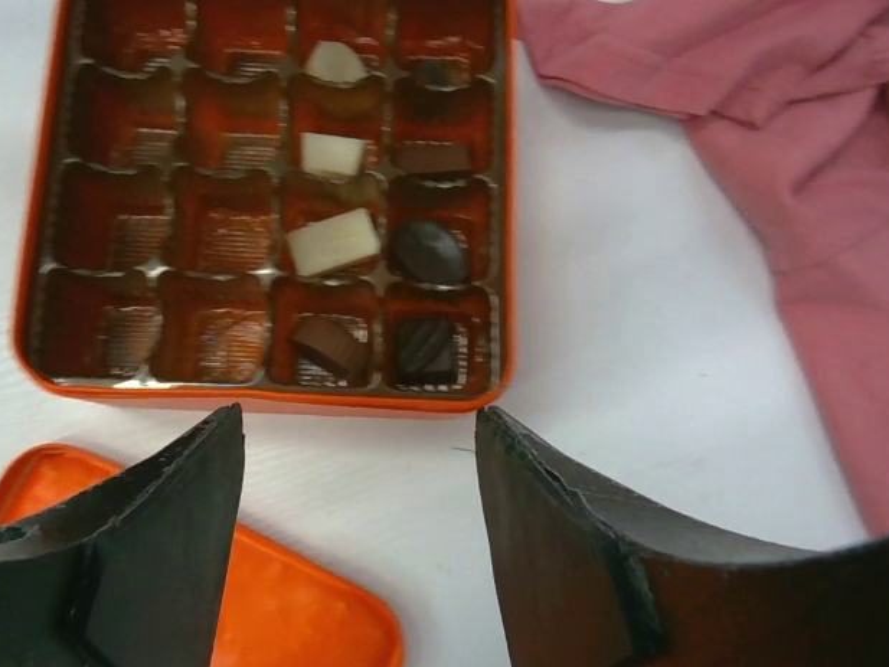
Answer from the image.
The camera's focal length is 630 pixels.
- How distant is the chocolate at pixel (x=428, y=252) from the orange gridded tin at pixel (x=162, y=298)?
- I'd say 4.3 in.
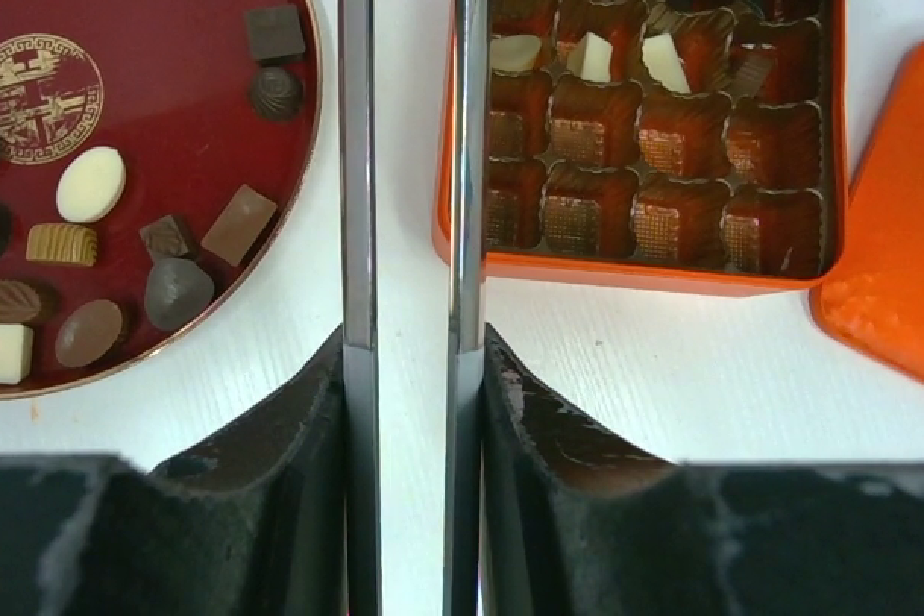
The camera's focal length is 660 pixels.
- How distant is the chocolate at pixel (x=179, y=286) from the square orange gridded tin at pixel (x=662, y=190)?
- I'd say 9.3 in.
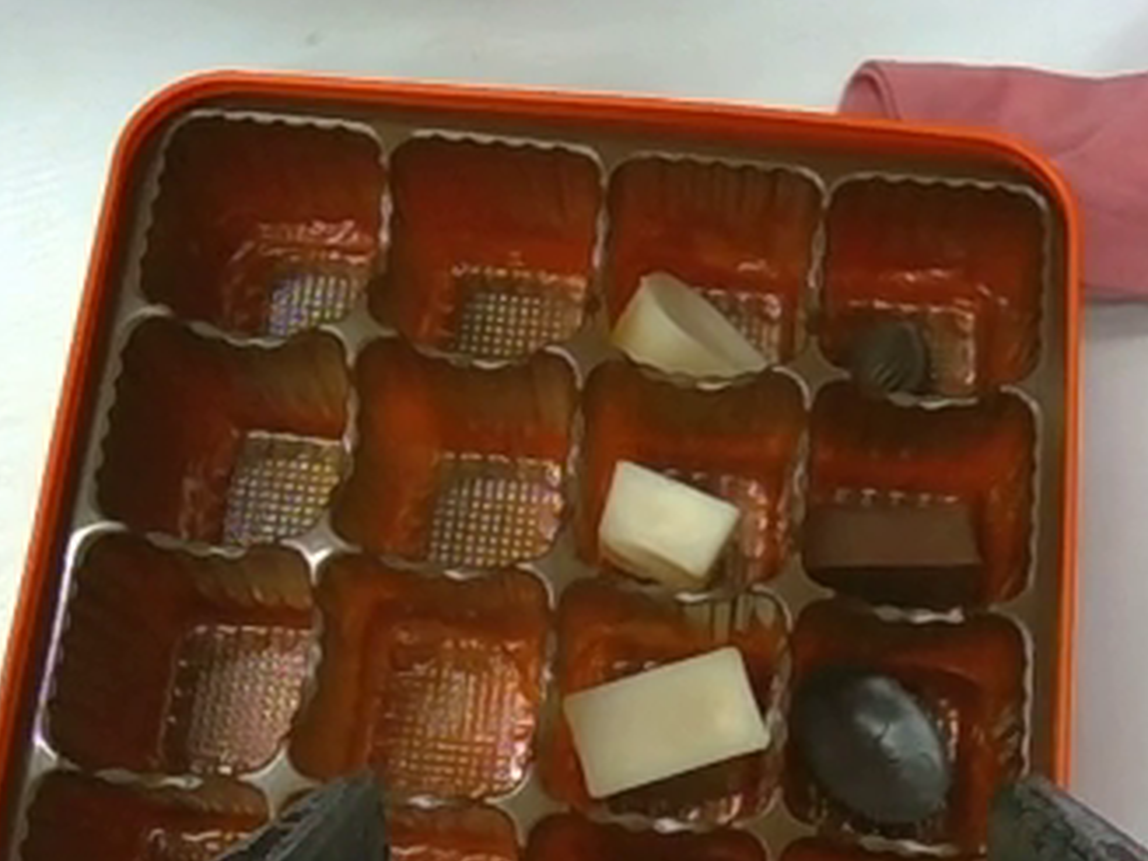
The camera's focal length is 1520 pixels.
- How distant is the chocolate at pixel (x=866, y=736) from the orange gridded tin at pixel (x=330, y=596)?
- I'd say 4.1 in.
